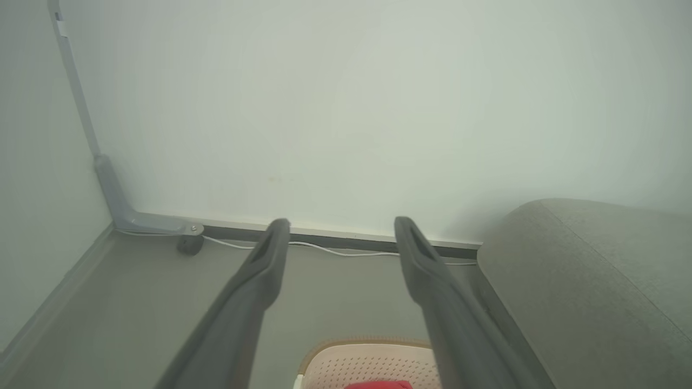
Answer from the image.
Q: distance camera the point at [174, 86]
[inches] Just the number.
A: 20.4
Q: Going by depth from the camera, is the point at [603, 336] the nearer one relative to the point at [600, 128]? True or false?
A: true
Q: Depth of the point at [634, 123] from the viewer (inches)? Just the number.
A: 25.5
